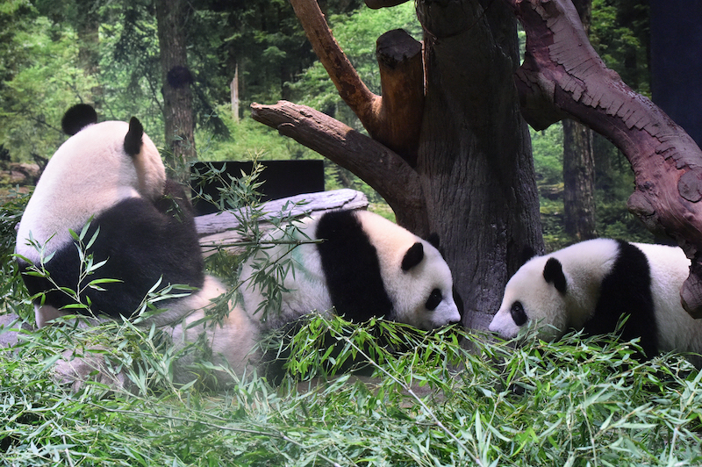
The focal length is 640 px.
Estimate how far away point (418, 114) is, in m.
2.224
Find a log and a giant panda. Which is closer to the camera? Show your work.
Log: pixel (288, 206), depth ≈ 272.8 cm
Giant panda: pixel (353, 273), depth ≈ 205.3 cm
Compare the depths: 205.3 < 272.8
Closer: giant panda
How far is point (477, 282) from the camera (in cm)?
216.9
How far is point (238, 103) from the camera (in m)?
3.276
